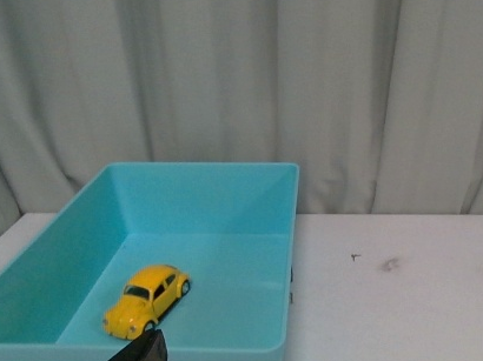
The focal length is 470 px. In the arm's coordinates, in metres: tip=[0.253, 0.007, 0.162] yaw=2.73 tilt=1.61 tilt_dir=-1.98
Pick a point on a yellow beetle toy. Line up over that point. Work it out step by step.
Yellow beetle toy: pixel (146, 299)
Going straight down, the gripper lands: below the picture
Offset right in the picture ≈ -0.157 m
Offset up in the picture ≈ 0.292 m
Picture right, in the arm's axes = (cos(yaw), sin(yaw)) = (cos(2.73), sin(2.73)) = (-0.916, 0.400)
Picture up, in the arm's axes = (-sin(yaw), cos(yaw)) = (-0.400, -0.916)
Move = offset right × picture right + offset up × picture up = -0.157 × (-0.916, 0.400) + 0.292 × (-0.400, -0.916) = (0.027, -0.330) m
New position = tip + move = (0.253, 0.007) + (0.027, -0.330) = (0.280, -0.323) m
Length of the move = √(0.027² + (-0.330)²) = 0.331 m
Already lined up (within 0.02 m)? 0.331 ≥ 0.02, so no
